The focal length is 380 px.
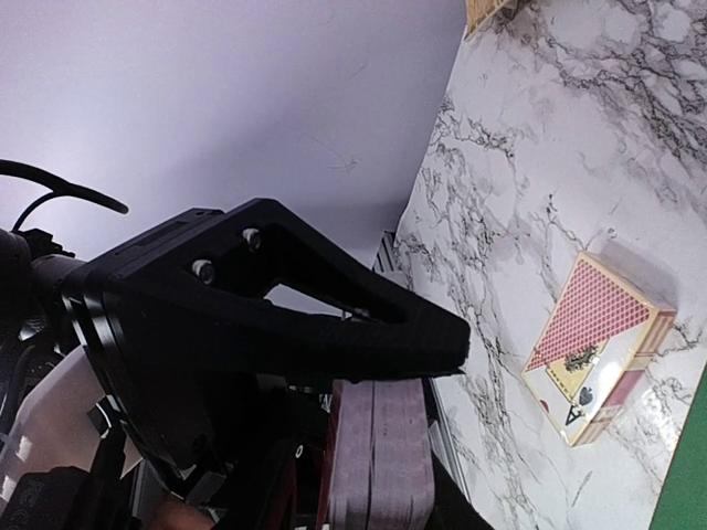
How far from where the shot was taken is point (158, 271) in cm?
7.9

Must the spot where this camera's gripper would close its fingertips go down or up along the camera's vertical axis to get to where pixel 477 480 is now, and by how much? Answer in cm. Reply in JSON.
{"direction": "down", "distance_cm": 13.0}

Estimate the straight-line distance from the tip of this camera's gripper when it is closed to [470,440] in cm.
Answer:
24.9

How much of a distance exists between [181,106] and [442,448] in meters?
0.513

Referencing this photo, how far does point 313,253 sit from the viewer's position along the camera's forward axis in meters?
0.106

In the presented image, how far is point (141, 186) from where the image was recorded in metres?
0.516

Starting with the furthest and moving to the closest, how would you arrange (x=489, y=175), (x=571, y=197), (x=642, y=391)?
(x=489, y=175) > (x=571, y=197) > (x=642, y=391)

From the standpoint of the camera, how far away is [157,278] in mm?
77

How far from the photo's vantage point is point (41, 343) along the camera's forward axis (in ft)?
0.407

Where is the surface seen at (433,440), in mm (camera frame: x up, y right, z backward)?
(-183, 92, -357)

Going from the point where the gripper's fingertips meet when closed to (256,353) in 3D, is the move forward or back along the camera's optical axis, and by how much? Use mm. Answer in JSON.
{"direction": "back", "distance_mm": 17}

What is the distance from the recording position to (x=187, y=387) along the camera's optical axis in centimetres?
10.2

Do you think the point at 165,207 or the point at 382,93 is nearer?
the point at 382,93

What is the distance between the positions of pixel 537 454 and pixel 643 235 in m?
0.156

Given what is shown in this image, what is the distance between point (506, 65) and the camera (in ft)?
0.969

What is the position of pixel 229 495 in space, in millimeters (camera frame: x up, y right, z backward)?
(-83, -41, -114)

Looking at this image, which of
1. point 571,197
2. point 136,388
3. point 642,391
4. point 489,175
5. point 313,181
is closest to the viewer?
point 136,388

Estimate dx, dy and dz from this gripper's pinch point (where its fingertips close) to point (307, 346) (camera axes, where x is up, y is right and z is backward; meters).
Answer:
(0.035, -0.009, 0.018)

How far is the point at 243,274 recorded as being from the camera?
0.105 m

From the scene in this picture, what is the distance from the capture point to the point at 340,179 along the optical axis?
1.782 ft

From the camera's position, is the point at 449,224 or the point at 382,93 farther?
the point at 382,93

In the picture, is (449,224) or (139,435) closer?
(139,435)

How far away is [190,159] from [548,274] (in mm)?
472

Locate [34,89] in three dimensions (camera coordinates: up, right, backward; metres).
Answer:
(0.250, -0.449, -0.384)

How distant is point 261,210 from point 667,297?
18.9cm

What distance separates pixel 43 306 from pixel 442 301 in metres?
0.351

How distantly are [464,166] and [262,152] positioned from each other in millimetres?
280
